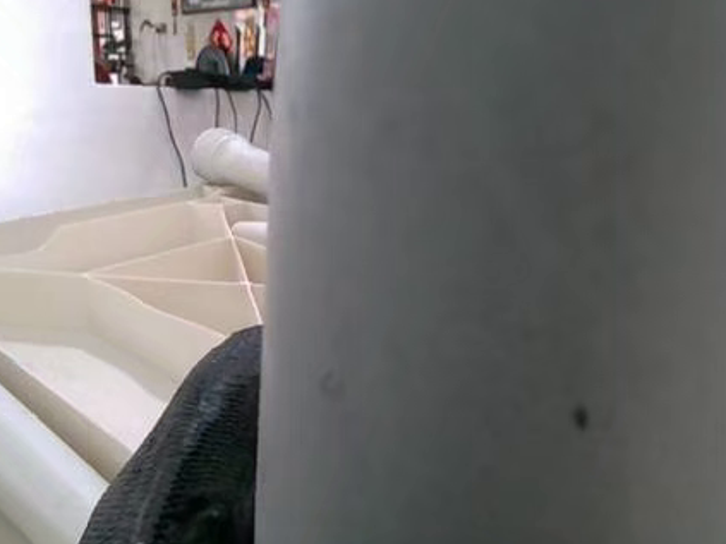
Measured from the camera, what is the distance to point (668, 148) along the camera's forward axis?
0.050 meters

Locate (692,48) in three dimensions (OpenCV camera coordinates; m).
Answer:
(0.023, -0.016, 0.049)

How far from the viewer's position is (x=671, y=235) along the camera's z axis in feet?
0.171

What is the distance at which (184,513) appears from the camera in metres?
0.060

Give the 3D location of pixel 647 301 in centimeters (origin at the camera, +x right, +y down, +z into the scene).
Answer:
(2.2, 0.2, 5.4)

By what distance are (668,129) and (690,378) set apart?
0.067 ft

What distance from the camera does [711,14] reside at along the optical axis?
0.159 ft

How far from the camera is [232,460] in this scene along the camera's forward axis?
0.063 m

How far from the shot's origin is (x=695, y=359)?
0.056m

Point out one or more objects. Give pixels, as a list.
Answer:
- leg (515, 280)

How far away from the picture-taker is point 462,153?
0.051m

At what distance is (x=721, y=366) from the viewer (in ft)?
0.184

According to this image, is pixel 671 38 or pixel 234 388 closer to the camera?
pixel 671 38
